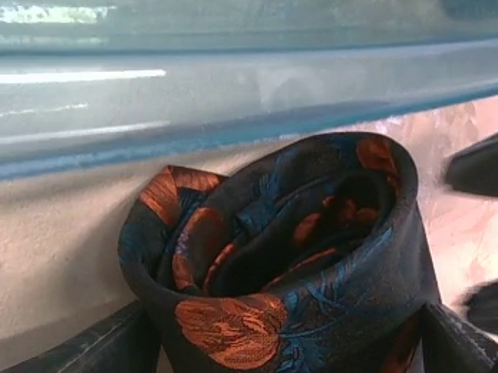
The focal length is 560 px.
[request] To drag the translucent teal lid at 58,20 toward the middle of the image, which side of it do you hold, left or right?
[reply] right
[request] A gripper heading camera-left to come level with the translucent teal lid at 58,20 halts here. Which error is this, stopped short or overshot?
[reply] stopped short
